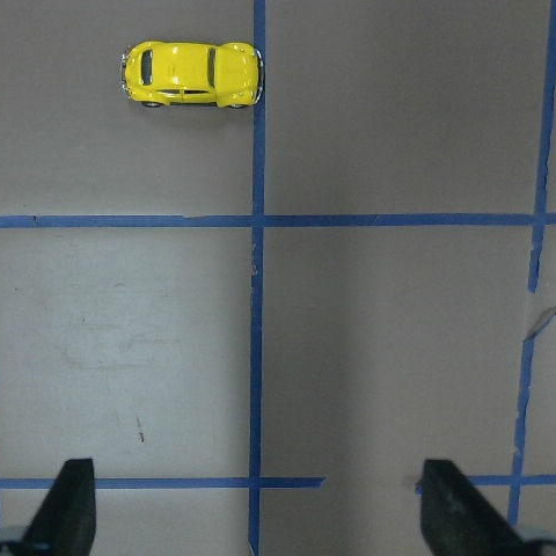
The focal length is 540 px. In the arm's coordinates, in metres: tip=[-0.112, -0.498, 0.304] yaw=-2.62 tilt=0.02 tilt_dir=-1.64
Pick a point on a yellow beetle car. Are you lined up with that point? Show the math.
Yellow beetle car: at (165, 74)
Where the gripper would land: (226, 310)
Gap right in the image ~ -0.044 m
Gap up in the image ~ 0.190 m
Image right, in the arm's axes = (cos(yaw), sin(yaw)) = (cos(-2.62), sin(-2.62)) = (-0.867, -0.498)
Image up, in the arm's axes = (-sin(yaw), cos(yaw)) = (0.498, -0.867)
Move = gap right * image right + gap up * image up = -0.044 * (-0.867, -0.498) + 0.190 * (0.498, -0.867) = (0.133, -0.143) m
New position = tip + move = (-0.112, -0.498) + (0.133, -0.143) = (0.021, -0.641) m
Length of the move = sqrt(0.133**2 + (-0.143)**2) = 0.195 m
Lined up (within 0.02 m)? 0.195 >= 0.02, so no
